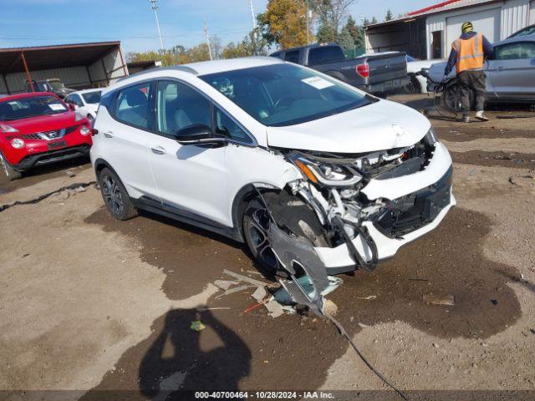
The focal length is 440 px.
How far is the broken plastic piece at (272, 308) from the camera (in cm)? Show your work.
Opposite edges: (269, 299), (278, 316)
True size ~ 15.5 cm
Size in the image = sqrt((278 - 269)**2 + (316 - 299)**2) = 19 px
Depth = focal length * true size / size in the image = 440 * 15.5 / 19 = 358.9 cm
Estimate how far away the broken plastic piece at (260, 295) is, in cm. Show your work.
Opposite edges: (264, 287), (255, 299)
True size ~ 12.8 cm
Size in the image = sqrt((264 - 255)**2 + (299 - 287)**2) = 15 px
Depth = focal length * true size / size in the image = 440 * 12.8 / 15 = 375.5 cm
